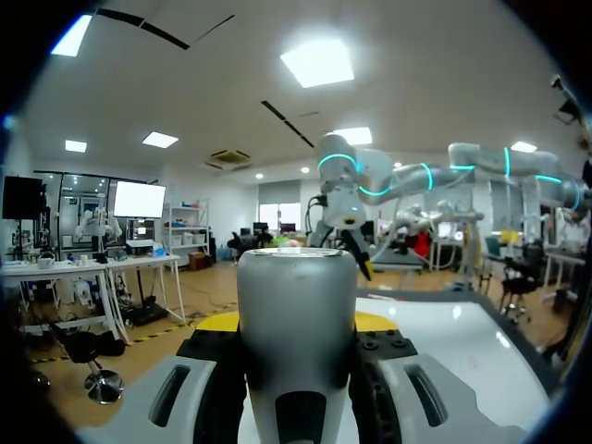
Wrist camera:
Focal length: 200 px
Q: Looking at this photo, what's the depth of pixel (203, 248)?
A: About 453.4 centimetres.
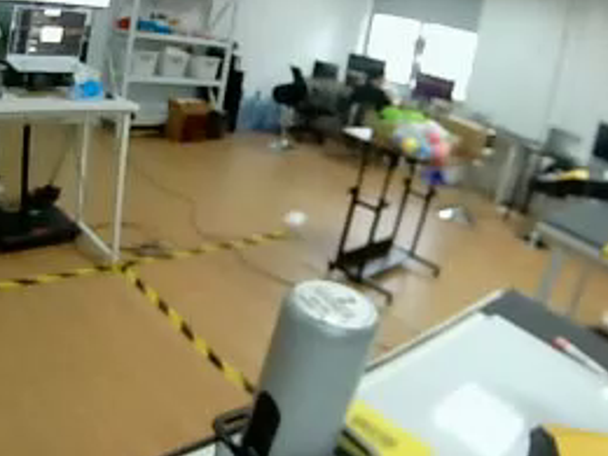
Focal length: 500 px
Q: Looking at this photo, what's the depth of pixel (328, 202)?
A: About 374.9 centimetres.
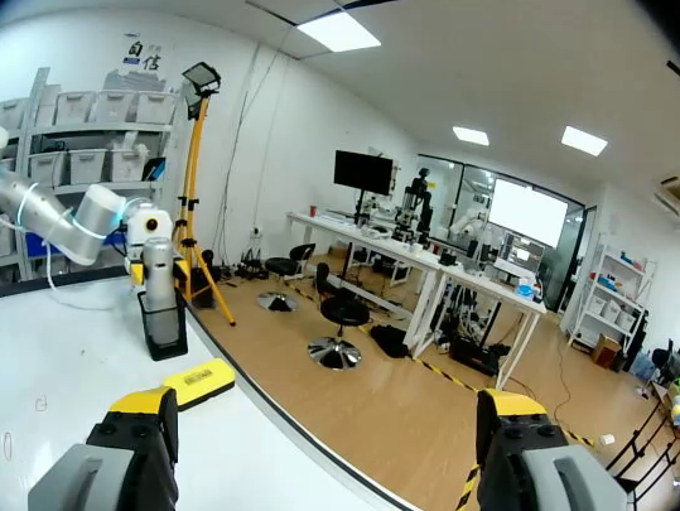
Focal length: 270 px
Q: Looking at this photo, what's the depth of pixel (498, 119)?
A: About 290.0 centimetres.
